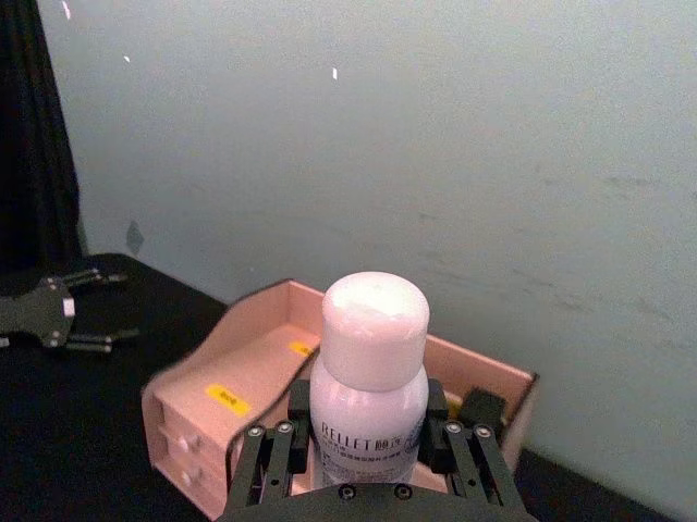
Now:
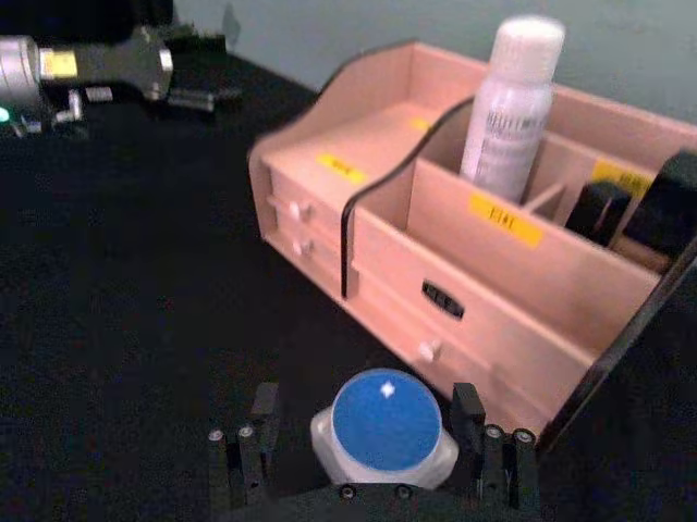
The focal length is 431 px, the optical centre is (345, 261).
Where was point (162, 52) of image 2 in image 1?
[66, 300]
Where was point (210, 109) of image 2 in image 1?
[108, 350]
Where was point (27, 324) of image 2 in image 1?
out of view
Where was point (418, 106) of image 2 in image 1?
[298, 328]
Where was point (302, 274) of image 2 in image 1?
[190, 503]
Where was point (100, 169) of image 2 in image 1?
out of view
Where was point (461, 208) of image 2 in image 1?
hidden
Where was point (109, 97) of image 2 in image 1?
[6, 344]
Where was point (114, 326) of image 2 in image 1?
out of view
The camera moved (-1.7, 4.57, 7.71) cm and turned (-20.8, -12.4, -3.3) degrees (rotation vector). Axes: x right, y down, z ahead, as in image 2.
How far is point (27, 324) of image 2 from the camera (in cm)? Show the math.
Same point in image 1: out of view, so can't triangulate
Depth ≈ 32.1 cm
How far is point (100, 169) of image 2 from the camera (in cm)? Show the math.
Same point in image 1: out of view, so can't triangulate
Depth ≈ 48.4 cm
